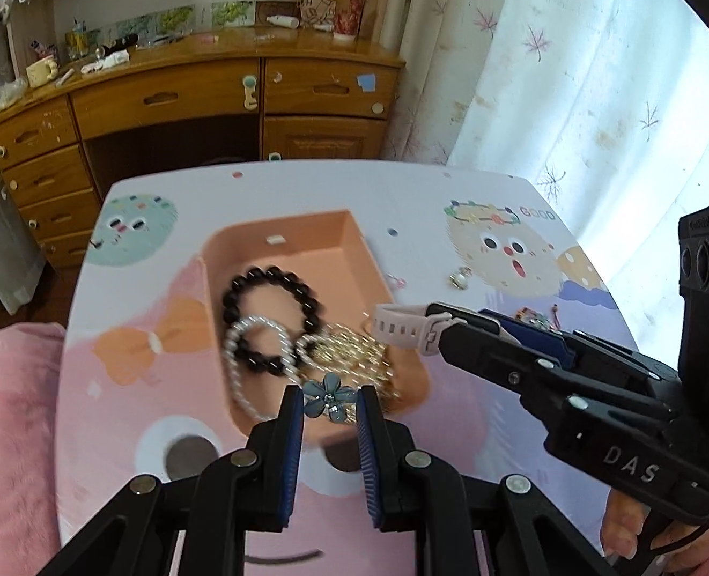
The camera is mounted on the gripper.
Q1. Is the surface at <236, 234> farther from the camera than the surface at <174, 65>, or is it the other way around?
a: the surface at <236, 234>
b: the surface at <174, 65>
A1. b

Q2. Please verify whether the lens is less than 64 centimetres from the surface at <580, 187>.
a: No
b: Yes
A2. b

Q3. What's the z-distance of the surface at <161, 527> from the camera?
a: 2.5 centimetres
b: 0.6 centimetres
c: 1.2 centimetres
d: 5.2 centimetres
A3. d

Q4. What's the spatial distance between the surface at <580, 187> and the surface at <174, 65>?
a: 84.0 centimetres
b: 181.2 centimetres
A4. a

